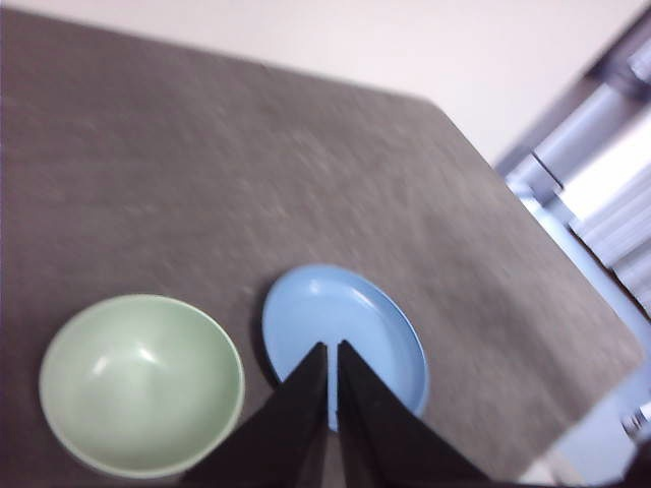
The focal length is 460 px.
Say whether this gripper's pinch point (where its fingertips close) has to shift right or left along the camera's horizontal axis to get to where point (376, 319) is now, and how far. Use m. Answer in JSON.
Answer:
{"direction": "right", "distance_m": 0.053}

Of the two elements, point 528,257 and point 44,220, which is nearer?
point 44,220

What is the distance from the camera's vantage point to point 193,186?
1.838 feet

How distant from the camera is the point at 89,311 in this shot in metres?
0.34

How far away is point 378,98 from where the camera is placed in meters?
1.05

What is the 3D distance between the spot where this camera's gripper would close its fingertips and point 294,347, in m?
0.36

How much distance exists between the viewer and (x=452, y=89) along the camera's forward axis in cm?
121.6

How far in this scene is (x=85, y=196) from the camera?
47.0 centimetres

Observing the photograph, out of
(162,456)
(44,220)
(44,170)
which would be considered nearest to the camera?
(162,456)

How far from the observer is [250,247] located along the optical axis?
1.781 ft

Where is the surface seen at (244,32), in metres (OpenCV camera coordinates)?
(-0.154, -0.369, 0.805)

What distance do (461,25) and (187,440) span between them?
40.71 inches

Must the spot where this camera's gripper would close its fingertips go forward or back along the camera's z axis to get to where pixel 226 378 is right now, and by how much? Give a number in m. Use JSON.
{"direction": "forward", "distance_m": 0.256}

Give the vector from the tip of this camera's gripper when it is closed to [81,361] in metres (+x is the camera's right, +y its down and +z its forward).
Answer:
(-0.189, 0.058, 0.225)

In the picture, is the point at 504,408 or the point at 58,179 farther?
the point at 504,408

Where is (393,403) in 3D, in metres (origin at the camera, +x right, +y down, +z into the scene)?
(0.011, 0.030, 0.089)

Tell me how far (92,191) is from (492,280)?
2.013 ft

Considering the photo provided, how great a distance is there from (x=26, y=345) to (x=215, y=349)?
5.55 inches

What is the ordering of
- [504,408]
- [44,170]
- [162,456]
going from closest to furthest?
[162,456] < [44,170] < [504,408]

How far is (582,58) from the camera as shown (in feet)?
4.58

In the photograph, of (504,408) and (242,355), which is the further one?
(504,408)

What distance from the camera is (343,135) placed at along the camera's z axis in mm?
847

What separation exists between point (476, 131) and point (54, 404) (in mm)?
1362

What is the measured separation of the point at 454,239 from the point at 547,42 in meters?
0.79

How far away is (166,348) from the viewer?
39.3 centimetres

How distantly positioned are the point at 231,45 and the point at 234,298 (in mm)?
527

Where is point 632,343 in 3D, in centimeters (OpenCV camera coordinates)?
(58.3, 19.2, 90.4)
